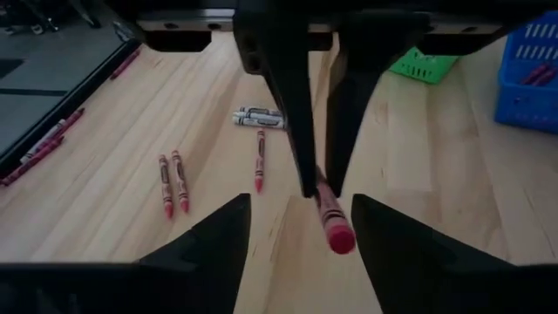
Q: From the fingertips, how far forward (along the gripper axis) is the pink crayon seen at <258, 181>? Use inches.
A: 7.1
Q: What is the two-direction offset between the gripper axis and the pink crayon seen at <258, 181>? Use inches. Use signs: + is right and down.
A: (-1.4, 2.8)
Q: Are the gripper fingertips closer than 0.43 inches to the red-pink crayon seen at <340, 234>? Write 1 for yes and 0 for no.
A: 0
